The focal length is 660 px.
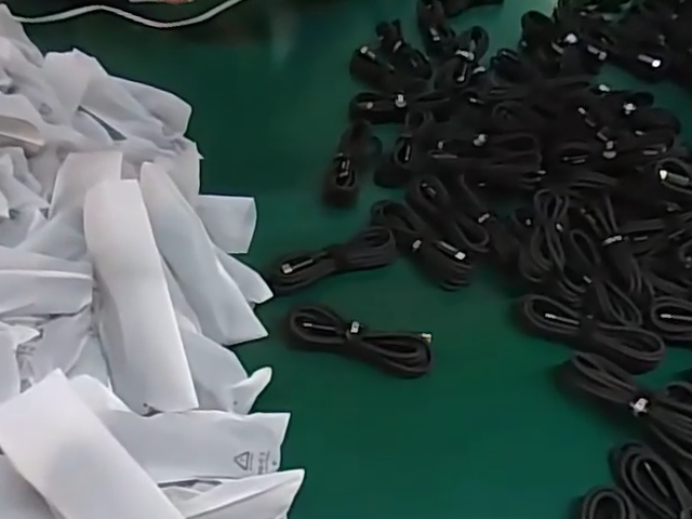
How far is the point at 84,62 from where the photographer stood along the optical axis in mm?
658

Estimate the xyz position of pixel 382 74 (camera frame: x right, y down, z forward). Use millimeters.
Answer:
(41, -212, 757)

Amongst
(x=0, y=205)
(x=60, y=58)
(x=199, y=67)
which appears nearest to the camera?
(x=0, y=205)

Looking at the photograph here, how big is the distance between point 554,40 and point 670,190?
11.80 inches

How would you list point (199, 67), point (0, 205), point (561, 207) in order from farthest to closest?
point (199, 67)
point (561, 207)
point (0, 205)

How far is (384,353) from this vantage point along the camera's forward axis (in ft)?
1.636

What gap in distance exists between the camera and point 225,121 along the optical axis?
1.056m

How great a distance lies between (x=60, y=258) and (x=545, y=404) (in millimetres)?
366

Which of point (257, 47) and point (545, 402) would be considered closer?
point (545, 402)

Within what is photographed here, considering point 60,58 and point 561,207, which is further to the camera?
point 60,58

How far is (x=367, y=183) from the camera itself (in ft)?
2.184

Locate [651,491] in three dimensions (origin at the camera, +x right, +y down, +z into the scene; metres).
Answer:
(0.198, 0.150, 0.432)

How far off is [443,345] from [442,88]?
1.125 ft

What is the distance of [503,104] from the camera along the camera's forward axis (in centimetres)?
69.1

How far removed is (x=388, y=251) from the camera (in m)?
0.574

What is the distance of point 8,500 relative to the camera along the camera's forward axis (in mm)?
357

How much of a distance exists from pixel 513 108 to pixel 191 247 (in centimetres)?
38.1

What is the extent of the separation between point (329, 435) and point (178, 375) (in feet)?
0.510

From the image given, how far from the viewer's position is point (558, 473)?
19.08 inches

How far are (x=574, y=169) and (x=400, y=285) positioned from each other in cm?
21.0

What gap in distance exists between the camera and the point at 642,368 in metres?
0.510

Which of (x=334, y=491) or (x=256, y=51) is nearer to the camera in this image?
(x=334, y=491)

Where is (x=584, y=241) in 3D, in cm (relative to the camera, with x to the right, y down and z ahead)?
(20.8, -1.6, 58.3)
